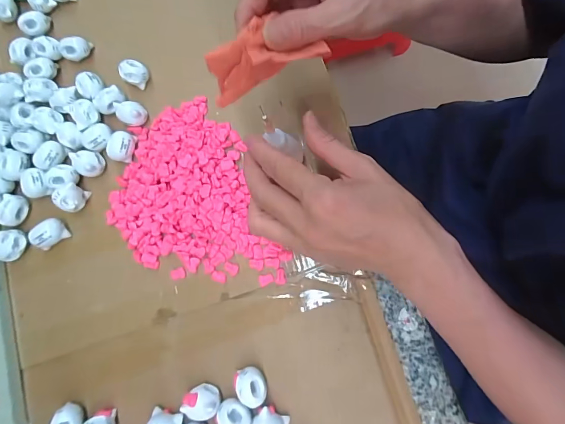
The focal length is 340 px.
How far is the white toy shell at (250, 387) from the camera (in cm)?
25.6
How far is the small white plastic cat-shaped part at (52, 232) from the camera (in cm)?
28.8
